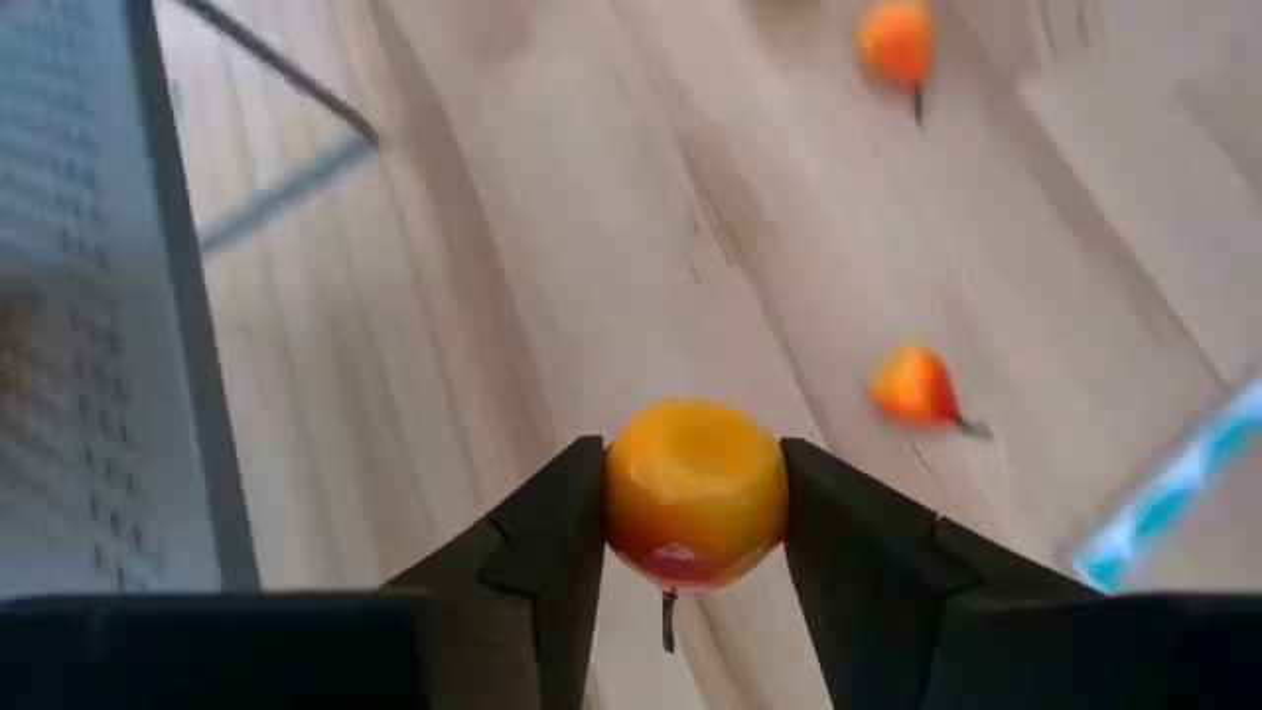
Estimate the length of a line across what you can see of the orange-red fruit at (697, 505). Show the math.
Real size ≈ 2.7 cm
Endpoints: (697, 401), (697, 588)
Size in the image = 588 - 401 = 187 px
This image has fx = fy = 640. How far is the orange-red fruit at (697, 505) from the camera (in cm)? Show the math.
Distance = focal length * real size / size in the image = 640 * 2.7 / 187 = 9.2 cm
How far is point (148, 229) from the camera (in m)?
0.202
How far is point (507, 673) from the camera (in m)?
0.053
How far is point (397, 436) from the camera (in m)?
0.336
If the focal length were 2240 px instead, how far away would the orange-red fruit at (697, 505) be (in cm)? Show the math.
Distance = focal length * real size / size in the image = 2240 * 2.7 / 187 = 32.3 cm
